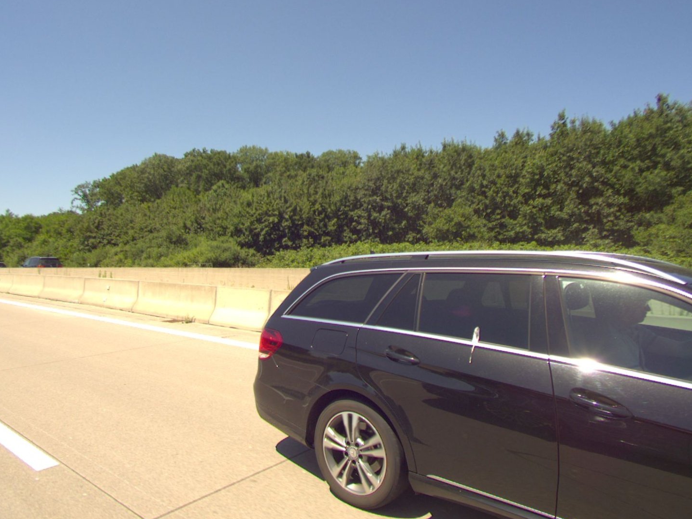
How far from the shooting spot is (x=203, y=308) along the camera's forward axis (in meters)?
10.9

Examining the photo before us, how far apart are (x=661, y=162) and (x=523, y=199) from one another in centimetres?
1181

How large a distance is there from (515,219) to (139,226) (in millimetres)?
51430

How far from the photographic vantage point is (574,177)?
45.6 m

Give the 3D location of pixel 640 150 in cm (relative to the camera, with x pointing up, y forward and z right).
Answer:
(936, 4407, 2583)

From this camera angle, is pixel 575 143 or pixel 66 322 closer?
pixel 66 322

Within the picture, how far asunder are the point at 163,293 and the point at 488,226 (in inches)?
1710

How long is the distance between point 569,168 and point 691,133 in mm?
9605

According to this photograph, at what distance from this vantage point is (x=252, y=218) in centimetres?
5548

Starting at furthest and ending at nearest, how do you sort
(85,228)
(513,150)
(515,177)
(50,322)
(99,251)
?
(85,228)
(99,251)
(513,150)
(515,177)
(50,322)

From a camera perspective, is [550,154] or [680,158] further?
[550,154]

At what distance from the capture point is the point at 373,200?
192ft

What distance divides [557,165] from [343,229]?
25.0 metres

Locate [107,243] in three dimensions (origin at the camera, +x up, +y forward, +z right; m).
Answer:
(2.37, 71.54, -36.44)

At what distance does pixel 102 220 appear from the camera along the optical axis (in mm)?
73431

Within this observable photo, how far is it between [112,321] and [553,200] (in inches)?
1781

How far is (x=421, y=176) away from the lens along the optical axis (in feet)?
187

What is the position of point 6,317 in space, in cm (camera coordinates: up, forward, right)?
(-146, 1205, -883)

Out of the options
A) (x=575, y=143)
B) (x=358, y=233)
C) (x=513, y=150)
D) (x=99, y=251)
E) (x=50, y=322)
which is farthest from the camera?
(x=99, y=251)

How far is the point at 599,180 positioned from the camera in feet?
150

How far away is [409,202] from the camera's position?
184ft

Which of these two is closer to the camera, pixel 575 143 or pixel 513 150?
pixel 575 143

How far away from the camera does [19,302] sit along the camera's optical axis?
16410 millimetres
